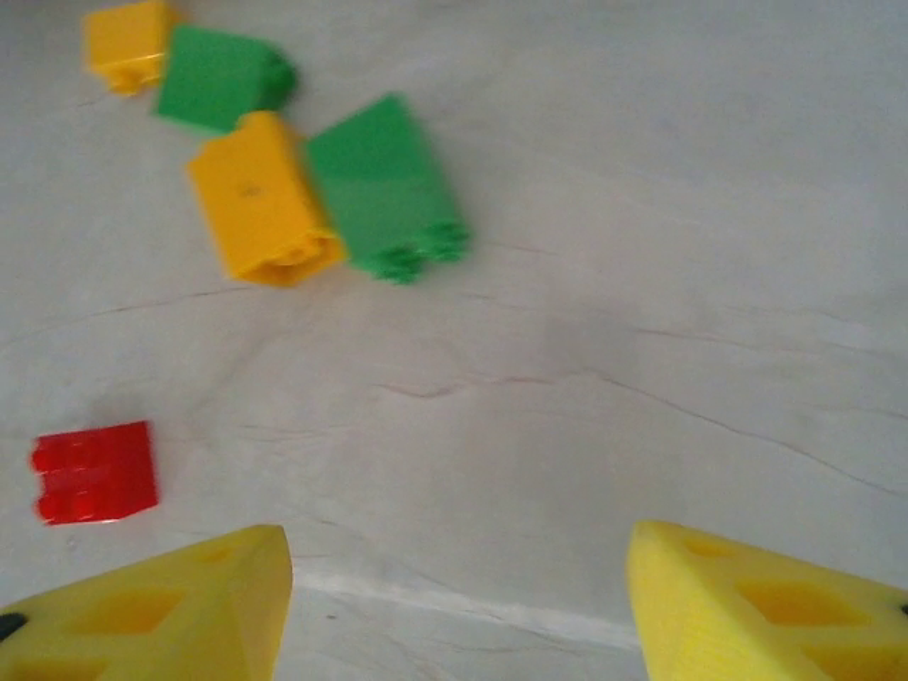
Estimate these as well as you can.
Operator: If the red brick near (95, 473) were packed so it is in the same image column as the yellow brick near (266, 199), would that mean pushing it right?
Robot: yes
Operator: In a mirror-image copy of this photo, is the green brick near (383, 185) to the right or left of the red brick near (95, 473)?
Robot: left
